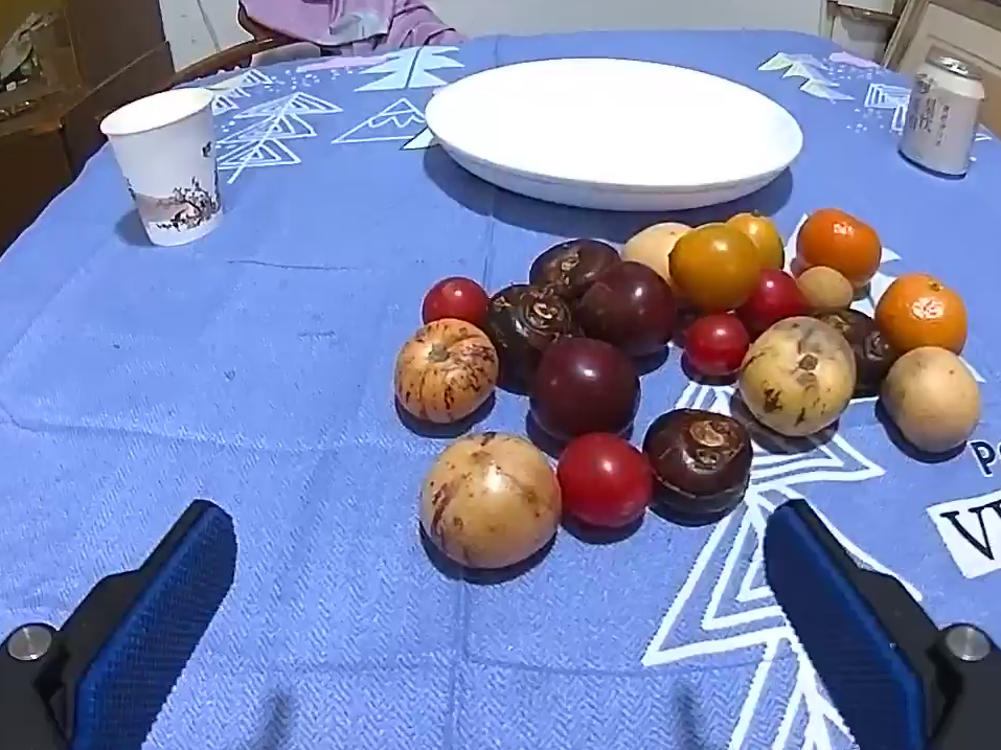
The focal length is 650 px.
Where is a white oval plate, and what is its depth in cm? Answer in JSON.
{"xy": [573, 132], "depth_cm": 45.7}
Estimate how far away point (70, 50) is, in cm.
94.4
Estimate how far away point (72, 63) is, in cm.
96.1
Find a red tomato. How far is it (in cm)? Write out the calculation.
Pixel: (603, 472)
Edges: (604, 433), (604, 528)
Apparent size = 528 - 433 = 95 px
Actual size ≈ 3.1 cm
Distance from the camera = focal length × actual size / apparent size = 650 × 3.1 / 95 = 21.2 cm
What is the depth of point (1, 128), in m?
0.889
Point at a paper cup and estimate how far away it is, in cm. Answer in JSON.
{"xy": [161, 137], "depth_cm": 31.9}
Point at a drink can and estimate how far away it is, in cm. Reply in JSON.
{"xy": [946, 99], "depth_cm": 38.9}
